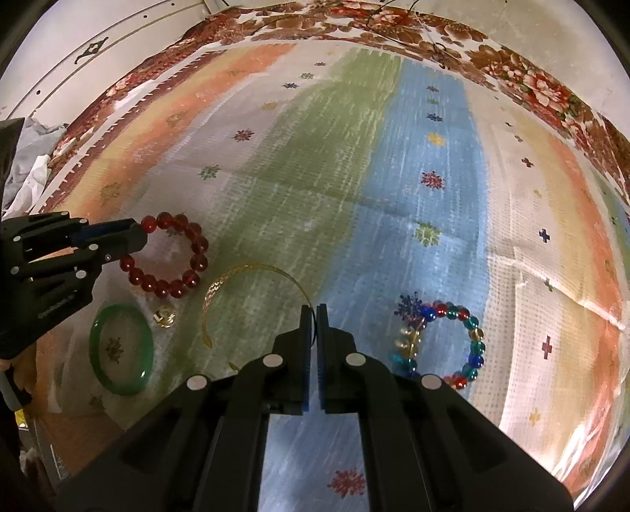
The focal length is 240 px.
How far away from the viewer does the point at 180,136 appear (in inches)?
9.14

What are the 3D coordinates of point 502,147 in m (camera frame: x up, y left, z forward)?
(0.140, -0.243, 0.220)

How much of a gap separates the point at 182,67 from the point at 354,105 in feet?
1.549

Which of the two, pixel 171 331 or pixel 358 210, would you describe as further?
pixel 358 210

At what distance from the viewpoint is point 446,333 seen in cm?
13.4

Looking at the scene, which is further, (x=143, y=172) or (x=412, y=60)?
(x=412, y=60)

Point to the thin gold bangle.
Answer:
(236, 274)

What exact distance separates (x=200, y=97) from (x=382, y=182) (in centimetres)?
30.2

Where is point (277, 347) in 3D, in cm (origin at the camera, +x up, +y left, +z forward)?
(-3.6, 1.4, 8.8)

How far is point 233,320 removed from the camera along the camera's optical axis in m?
0.145

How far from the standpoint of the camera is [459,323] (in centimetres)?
13.6

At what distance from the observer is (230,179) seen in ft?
0.638

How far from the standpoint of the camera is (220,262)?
0.162 m

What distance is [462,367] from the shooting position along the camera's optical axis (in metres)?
0.123

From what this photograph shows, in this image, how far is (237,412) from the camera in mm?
53

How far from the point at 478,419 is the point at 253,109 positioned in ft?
1.054

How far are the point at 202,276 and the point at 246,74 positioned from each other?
346 mm

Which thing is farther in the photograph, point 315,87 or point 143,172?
point 315,87
